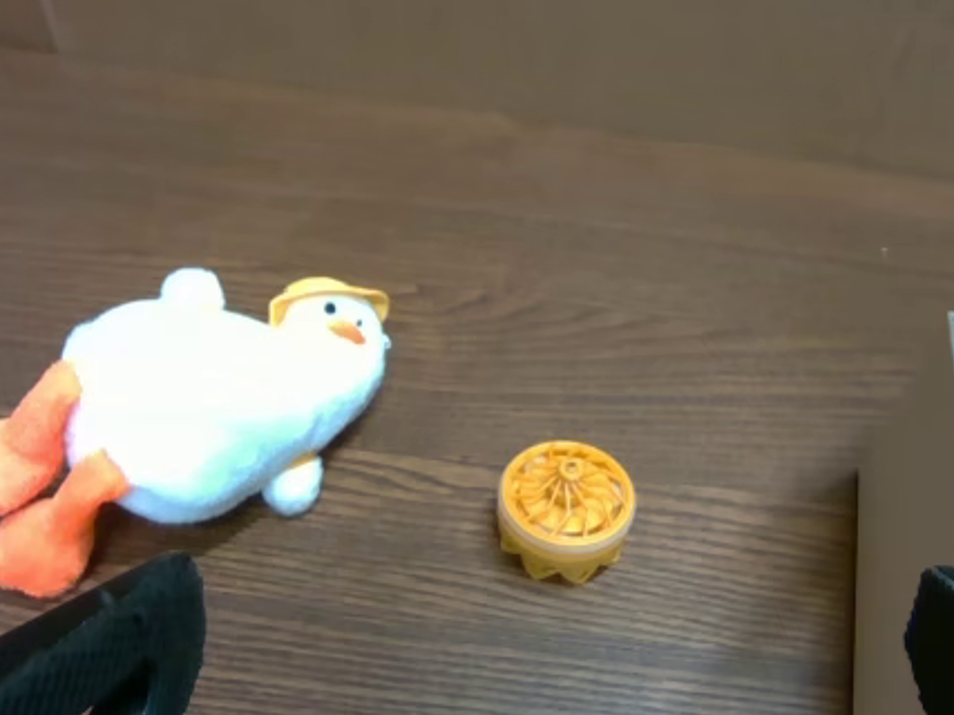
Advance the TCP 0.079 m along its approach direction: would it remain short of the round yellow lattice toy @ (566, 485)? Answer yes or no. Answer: yes
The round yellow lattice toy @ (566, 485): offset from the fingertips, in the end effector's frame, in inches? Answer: right by 0.1 in / down by 4.0 in / forward by 5.9 in
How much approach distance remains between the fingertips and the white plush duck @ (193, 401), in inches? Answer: roughly 5.1 in
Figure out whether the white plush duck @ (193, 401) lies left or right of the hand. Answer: left
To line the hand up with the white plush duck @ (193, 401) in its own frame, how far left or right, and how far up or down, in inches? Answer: left by 4.7 in / down by 2.0 in
